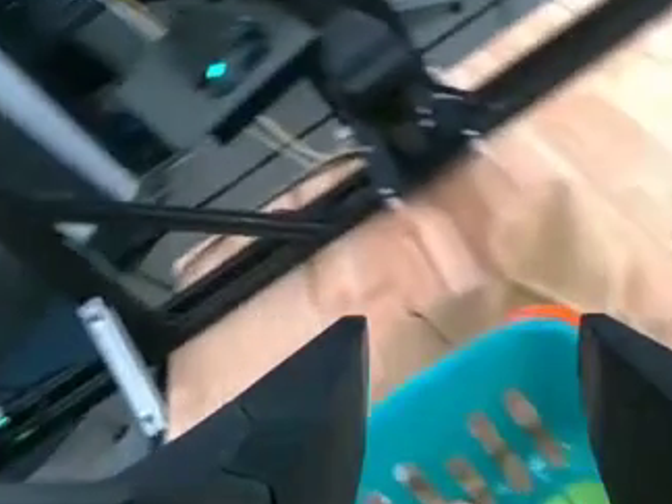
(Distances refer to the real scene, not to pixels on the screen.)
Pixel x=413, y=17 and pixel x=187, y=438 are 338.1 centimeters apart.
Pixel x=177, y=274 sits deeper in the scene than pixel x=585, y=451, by 48.4 centimeters.
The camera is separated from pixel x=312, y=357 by 8.9 centimeters.
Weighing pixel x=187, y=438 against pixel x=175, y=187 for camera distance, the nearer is pixel x=187, y=438.
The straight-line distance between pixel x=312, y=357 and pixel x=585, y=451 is 36.1 centimeters.
